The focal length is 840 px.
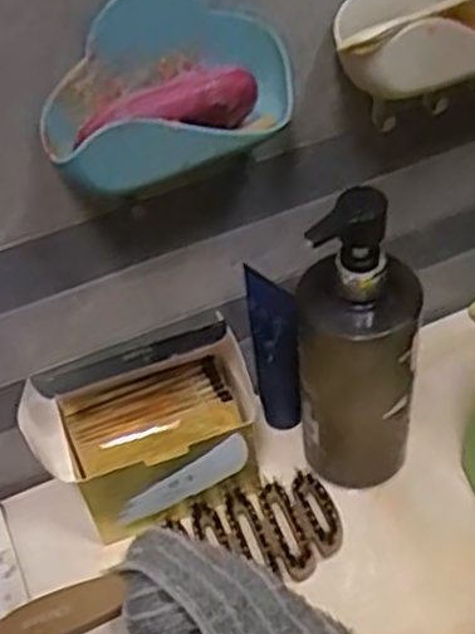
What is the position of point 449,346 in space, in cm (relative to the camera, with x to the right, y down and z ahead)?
(15.4, 2.2, 61.3)

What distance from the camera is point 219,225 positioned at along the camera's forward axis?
0.488 meters

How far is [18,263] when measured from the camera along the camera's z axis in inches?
17.63

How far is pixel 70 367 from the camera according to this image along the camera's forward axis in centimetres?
51.6

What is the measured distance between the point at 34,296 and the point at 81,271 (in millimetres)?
29

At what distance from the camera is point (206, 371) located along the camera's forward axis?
0.534m

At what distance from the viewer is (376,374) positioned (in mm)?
452

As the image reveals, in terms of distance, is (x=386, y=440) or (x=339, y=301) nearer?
(x=339, y=301)

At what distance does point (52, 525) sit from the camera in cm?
53.5

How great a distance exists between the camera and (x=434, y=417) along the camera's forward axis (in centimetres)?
56.2

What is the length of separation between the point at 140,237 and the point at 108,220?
0.023 m

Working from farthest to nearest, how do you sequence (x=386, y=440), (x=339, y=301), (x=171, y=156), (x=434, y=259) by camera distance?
(x=434, y=259), (x=386, y=440), (x=339, y=301), (x=171, y=156)

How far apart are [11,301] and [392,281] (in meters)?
0.205

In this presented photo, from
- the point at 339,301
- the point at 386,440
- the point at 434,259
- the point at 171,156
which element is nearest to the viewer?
the point at 171,156

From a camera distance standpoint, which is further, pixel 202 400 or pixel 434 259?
pixel 434 259

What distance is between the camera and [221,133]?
0.398 m

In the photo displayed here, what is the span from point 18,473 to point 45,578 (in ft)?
0.246

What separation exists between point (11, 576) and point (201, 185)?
267 mm

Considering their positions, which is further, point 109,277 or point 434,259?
point 434,259

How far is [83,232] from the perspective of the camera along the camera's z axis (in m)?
0.453

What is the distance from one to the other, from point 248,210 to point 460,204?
15.9 centimetres

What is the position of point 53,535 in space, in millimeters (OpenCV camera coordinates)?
(-116, 138, 531)

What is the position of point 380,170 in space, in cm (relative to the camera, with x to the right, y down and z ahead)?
(8.5, -8.7, 50.3)
